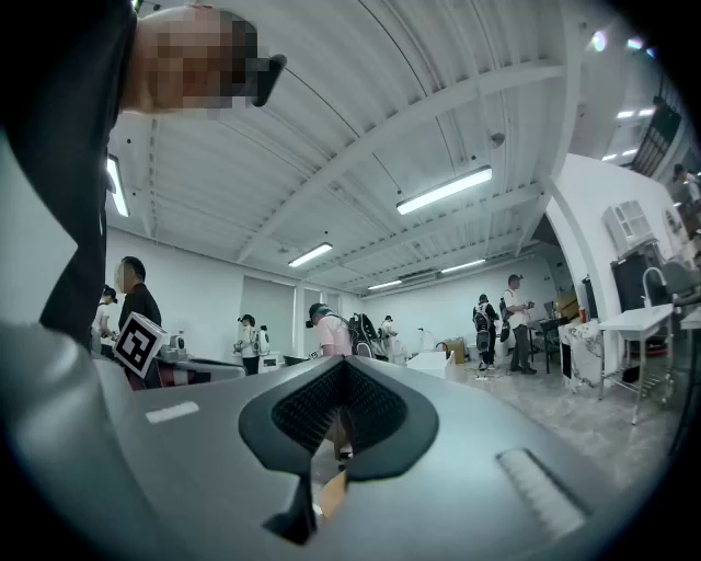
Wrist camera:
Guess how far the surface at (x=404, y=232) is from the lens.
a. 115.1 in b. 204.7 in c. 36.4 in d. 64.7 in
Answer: a
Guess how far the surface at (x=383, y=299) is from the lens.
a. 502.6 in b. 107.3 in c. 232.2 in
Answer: c
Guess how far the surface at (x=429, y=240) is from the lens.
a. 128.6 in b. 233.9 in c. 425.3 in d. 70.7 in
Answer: a
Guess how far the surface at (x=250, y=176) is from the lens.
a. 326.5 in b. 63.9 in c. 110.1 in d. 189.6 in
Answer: b
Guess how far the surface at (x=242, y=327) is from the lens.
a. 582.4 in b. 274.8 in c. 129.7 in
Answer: c
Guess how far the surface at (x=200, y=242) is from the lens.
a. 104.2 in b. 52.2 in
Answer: a
